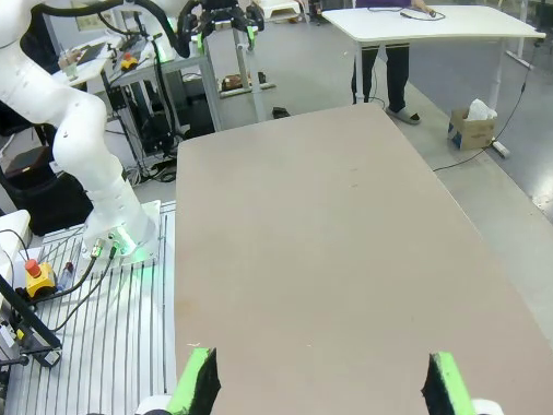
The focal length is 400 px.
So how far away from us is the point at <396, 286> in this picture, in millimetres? 640 millimetres
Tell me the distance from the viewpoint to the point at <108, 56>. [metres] 2.428 metres
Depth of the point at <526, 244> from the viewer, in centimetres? 175.5 centimetres
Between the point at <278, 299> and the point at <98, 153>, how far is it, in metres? 0.515 metres
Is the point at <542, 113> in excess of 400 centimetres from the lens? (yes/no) no
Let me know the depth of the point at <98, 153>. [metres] 0.812 metres
